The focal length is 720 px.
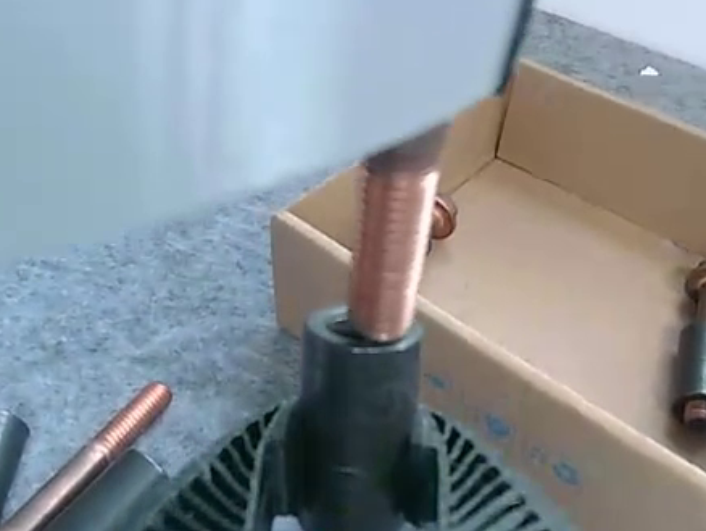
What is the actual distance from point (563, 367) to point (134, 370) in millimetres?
150

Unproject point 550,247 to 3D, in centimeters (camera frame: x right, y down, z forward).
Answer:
(8.3, -0.8, 30.3)

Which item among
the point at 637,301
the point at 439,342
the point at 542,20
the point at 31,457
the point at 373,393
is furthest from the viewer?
the point at 542,20

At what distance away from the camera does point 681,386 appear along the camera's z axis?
0.237 m

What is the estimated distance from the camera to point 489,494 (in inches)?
3.84

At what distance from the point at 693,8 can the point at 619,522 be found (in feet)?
1.108

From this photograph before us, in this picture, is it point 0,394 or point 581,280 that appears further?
point 581,280

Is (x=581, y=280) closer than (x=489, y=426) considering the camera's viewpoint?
No

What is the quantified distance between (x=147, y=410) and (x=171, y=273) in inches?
2.73

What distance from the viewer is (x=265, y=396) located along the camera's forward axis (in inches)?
9.65

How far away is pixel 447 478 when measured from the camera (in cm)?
10.2

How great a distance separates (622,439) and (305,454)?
0.316 ft

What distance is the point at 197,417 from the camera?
0.238 meters

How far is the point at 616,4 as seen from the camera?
446mm

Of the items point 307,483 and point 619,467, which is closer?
point 307,483

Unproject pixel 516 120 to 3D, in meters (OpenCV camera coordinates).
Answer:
(0.074, -0.066, 0.328)

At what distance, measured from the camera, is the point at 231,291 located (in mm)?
281

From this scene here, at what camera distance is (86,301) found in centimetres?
27.4

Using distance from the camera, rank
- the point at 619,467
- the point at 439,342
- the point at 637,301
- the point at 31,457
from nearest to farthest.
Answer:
1. the point at 619,467
2. the point at 439,342
3. the point at 31,457
4. the point at 637,301

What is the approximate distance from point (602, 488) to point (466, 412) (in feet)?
0.143

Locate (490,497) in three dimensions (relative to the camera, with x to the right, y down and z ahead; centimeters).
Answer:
(1.9, 3.2, 9.7)

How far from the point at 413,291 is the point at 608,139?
0.754ft

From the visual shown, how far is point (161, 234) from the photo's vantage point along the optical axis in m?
0.303
